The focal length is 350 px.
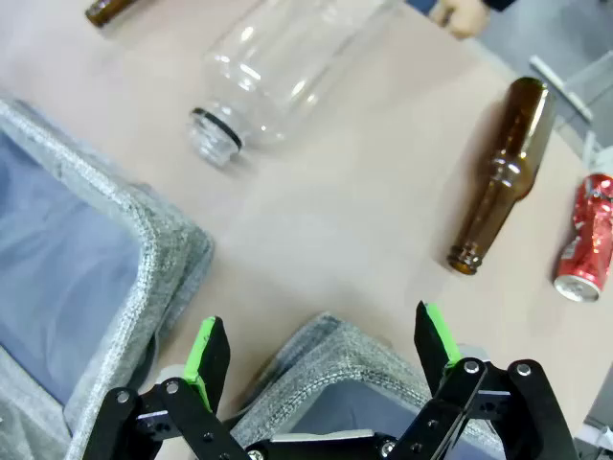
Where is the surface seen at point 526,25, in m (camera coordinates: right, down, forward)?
(0.977, -0.942, 1.122)

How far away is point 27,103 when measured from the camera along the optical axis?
235mm

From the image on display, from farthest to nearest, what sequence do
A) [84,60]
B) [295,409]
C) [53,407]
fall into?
[84,60], [53,407], [295,409]

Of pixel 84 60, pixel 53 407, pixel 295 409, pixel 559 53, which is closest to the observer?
pixel 295 409

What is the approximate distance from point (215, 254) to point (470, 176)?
217mm

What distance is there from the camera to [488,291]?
266 millimetres

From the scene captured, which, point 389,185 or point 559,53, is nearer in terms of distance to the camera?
point 389,185

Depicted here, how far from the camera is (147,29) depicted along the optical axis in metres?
0.254

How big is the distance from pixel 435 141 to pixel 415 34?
0.374 ft

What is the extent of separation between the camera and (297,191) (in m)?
0.255

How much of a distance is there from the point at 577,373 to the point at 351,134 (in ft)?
1.119

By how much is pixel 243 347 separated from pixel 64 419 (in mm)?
170

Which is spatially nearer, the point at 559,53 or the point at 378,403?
the point at 378,403

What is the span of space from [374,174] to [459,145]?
0.282 feet

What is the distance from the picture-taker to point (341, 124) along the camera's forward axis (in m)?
0.264

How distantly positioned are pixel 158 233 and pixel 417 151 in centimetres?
21.1

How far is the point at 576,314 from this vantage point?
0.911ft

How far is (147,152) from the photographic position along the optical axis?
245 mm

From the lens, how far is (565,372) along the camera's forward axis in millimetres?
271

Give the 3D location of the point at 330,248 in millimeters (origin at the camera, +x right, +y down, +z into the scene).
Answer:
(18, 8, 254)

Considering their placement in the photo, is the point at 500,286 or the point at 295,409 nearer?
the point at 295,409

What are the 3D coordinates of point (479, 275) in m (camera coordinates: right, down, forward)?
(0.144, 0.032, 0.266)

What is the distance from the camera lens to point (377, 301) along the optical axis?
254mm
